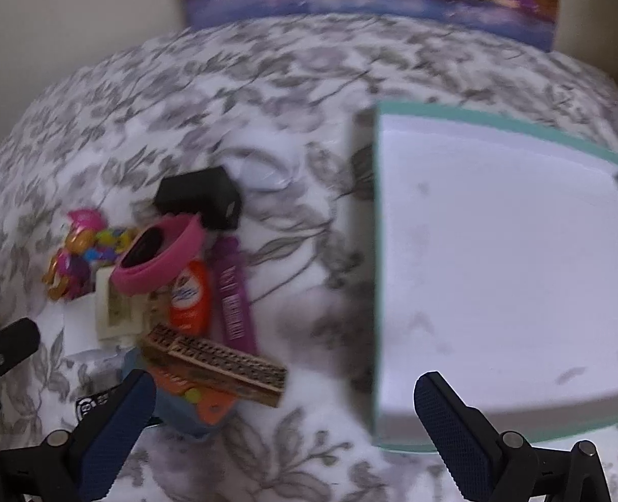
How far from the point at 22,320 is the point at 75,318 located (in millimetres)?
69

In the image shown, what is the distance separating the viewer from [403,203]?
20.7cm

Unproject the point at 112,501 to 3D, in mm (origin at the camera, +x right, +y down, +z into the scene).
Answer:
(-135, 173, 131)

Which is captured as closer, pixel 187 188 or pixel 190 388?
pixel 190 388

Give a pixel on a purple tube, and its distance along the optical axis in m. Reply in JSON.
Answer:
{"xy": [234, 298], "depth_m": 0.182}

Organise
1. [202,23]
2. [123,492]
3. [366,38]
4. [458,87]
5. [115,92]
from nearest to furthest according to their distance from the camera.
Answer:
1. [123,492]
2. [458,87]
3. [366,38]
4. [115,92]
5. [202,23]

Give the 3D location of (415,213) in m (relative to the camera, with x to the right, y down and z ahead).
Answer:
(0.073, -0.026, 0.203)

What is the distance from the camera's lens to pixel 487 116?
0.677 feet

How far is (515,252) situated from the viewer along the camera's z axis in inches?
7.18

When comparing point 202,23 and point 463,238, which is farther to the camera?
point 202,23

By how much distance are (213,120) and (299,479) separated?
302 millimetres

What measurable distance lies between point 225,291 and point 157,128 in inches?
8.59

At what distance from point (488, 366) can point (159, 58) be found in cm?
54.8

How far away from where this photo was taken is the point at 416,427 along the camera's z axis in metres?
0.14

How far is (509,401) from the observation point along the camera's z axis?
0.14m

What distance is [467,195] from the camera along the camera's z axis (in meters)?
0.20

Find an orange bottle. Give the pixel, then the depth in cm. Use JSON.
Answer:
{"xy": [188, 301], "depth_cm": 17.5}

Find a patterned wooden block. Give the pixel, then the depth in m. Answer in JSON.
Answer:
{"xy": [216, 364], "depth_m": 0.148}

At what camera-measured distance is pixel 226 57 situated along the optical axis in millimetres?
338

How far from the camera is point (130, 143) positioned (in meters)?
0.28
